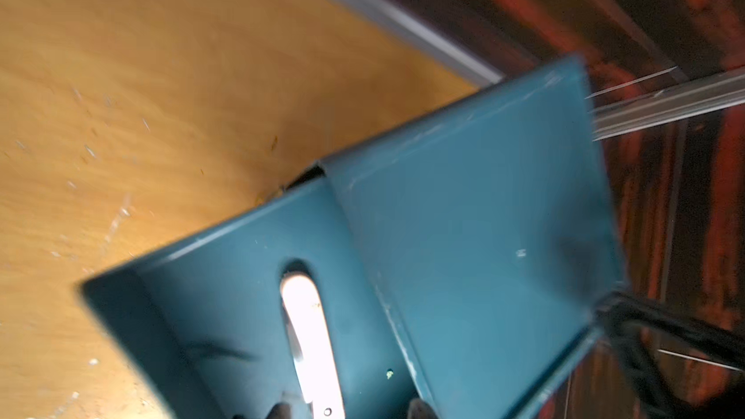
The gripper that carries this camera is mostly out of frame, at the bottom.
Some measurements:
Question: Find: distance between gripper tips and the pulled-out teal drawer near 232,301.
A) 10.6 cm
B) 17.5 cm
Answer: A)

